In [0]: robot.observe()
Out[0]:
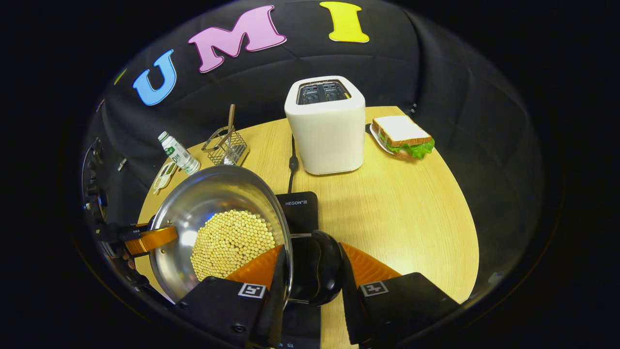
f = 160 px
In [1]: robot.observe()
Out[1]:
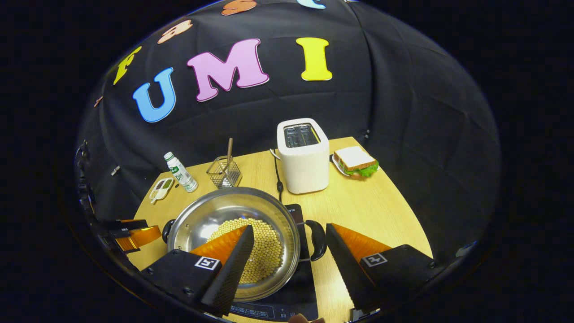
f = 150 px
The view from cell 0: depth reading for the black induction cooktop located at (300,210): 22.6 cm.
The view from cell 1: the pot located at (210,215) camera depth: 29.2 cm.
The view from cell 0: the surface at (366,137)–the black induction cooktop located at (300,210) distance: 27.0 cm.
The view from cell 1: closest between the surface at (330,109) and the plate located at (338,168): The plate located at (338,168).
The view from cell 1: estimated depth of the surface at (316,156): 32.5 cm.
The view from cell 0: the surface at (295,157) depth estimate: 35.7 cm.
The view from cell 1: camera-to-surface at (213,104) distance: 58.5 cm.
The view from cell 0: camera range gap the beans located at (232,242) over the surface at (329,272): 9.5 cm.
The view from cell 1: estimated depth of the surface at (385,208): 30.6 cm.
